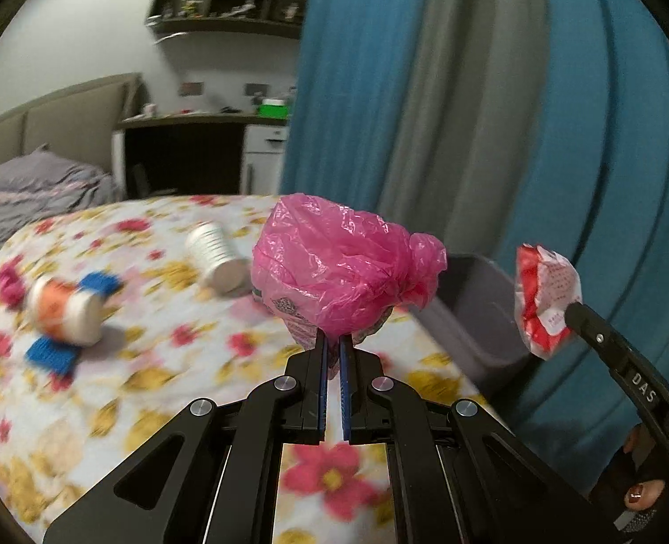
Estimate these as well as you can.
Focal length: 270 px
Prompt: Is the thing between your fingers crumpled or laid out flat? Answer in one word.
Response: Crumpled

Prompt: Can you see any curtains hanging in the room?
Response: Yes, blue and grey curtains are hanging in the background.

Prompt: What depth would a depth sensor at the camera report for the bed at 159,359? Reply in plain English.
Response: Relative to the camera, the bed at 159,359 sits at a depth of 0.213 m.

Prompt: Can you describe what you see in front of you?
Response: My gripper is holding up a pink plastic bag in a bedroom, above a floral-patterned surface with a few small objects on it, while a second black tool on the right holds a red and white item.

